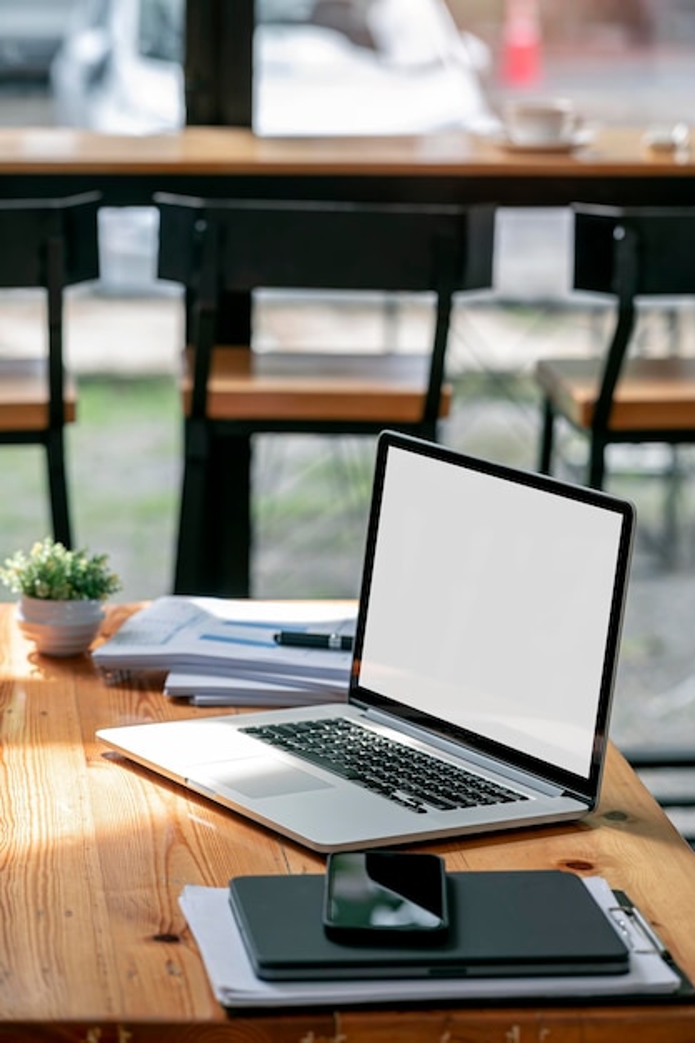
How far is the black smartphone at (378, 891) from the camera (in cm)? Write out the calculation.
Edge pixels: (324, 896), (447, 896)
Actual size across the line of sight ≈ 9.0 cm
Size in the image = 447 - 324 = 123 px
Focal length ≈ 2940 px
Distance = focal length * actual size / size in the image = 2940 * 9.0 / 123 = 215.1 cm
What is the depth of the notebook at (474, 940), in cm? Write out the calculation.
Edge pixels: (236, 927), (610, 922)
Actual size across the line of sight ≈ 26.8 cm
Size in the image = sqrt((610 - 236)^2 + (927 - 922)^2) = 374 px
Distance = focal length * actual size / size in the image = 2940 * 26.8 / 374 = 210.7 cm
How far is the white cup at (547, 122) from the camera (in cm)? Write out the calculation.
Edge pixels: (504, 124), (581, 124)
Actual size across the line of sight ≈ 11.6 cm
Size in the image = 581 - 504 = 77 px
Distance = focal length * actual size / size in the image = 2940 * 11.6 / 77 = 442.9 cm
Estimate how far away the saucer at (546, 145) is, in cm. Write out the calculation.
Edge pixels: (501, 142), (590, 141)
Actual size across the line of sight ≈ 13.4 cm
Size in the image = sqrt((590 - 501)^2 + (142 - 141)^2) = 89 px
Distance = focal length * actual size / size in the image = 2940 * 13.4 / 89 = 442.7 cm
